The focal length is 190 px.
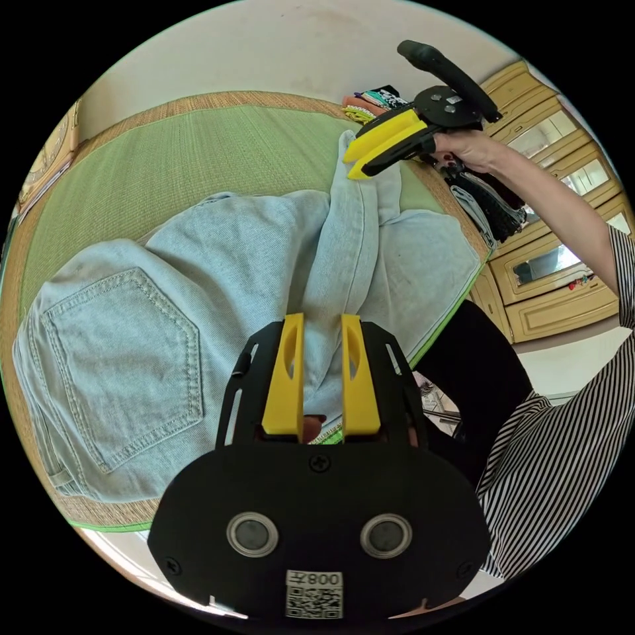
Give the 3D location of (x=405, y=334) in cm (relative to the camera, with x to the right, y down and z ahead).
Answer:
(13.5, 1.8, 27.6)

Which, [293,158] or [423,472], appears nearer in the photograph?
[423,472]

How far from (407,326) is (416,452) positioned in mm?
263

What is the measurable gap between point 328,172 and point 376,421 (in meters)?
0.434

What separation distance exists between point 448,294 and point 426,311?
116 mm

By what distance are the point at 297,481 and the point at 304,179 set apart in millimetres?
391

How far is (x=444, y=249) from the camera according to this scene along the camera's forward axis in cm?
42.0

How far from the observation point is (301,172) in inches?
11.19

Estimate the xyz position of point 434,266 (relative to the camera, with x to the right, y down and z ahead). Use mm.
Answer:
(263, -129, 369)

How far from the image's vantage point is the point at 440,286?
1.172 ft

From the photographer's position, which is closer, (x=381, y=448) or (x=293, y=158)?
(x=381, y=448)

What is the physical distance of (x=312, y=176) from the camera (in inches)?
11.55

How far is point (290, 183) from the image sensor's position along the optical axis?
0.264 meters

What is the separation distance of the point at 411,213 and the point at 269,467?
52.5cm

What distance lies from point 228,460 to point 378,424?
5.5 cm

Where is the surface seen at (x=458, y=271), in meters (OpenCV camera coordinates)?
(0.388, -0.144, 0.422)

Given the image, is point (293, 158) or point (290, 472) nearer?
point (290, 472)

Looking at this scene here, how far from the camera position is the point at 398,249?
327mm

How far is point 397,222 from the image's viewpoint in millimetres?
352

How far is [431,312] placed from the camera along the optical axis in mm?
317

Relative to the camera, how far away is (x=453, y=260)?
1.405 feet
